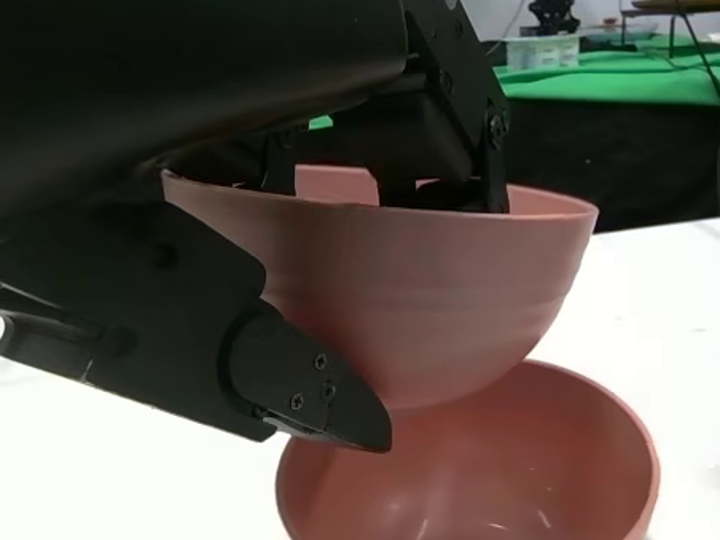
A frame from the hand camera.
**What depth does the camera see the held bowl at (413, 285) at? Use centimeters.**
13.0

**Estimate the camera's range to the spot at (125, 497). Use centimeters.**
30.2

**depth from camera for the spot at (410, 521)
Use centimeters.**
24.7

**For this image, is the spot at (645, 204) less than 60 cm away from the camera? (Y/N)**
N

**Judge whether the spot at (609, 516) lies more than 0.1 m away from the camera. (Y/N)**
Y

